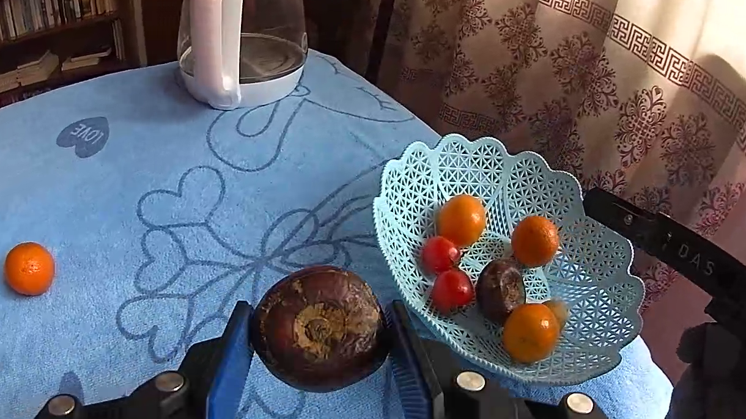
between the orange located at (29,264) and the dark brown round fruit located at (318,335) which is further from camera the orange
Any idea how wide the dark brown round fruit located at (318,335) is? Answer in inches. about 1.5 inches
what is distance between the orange located at (29,264) and the dark brown round fruit located at (318,335)
Answer in inches. about 8.2 inches
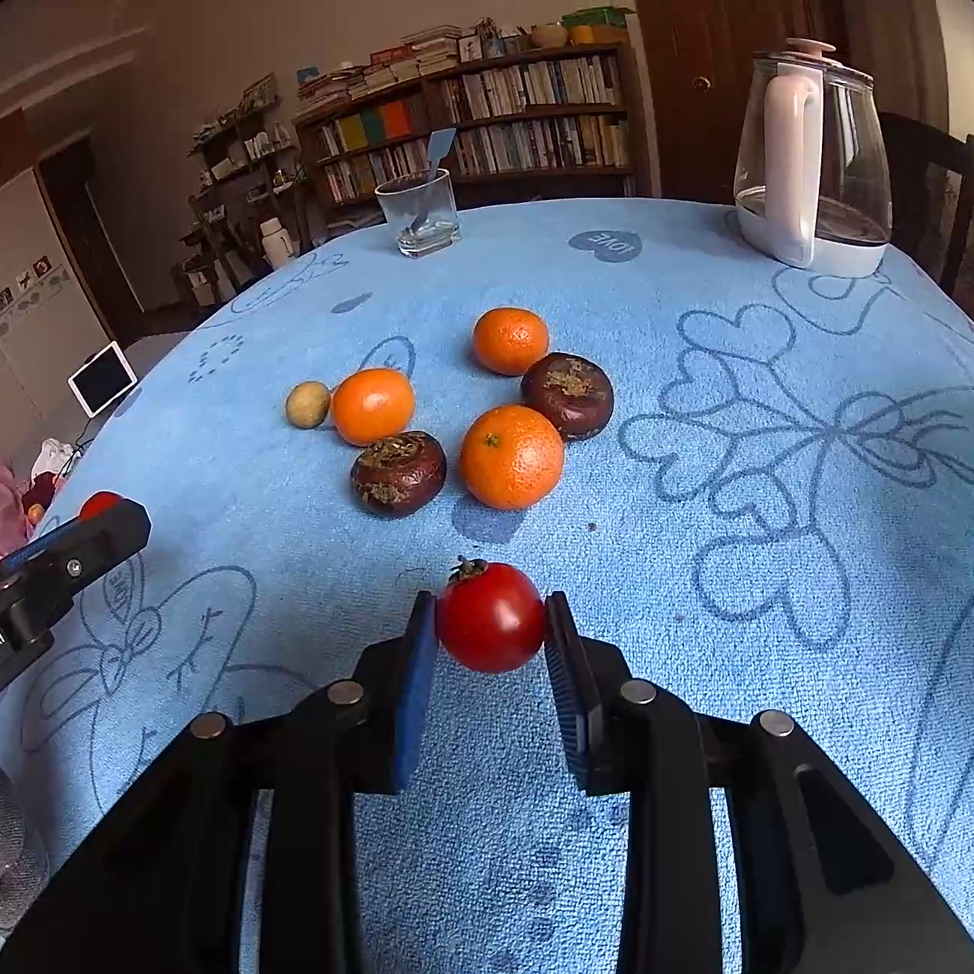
between the orange fruit located at (511,455) and the small yellow fruit located at (306,404) which is further from camera the small yellow fruit
Any idea how wide the orange fruit located at (511,455) is? Answer in inches. about 1.5 inches
what is distance between the small yellow fruit located at (306,404) and the orange fruit located at (511,455)
Answer in inches. about 5.3 inches
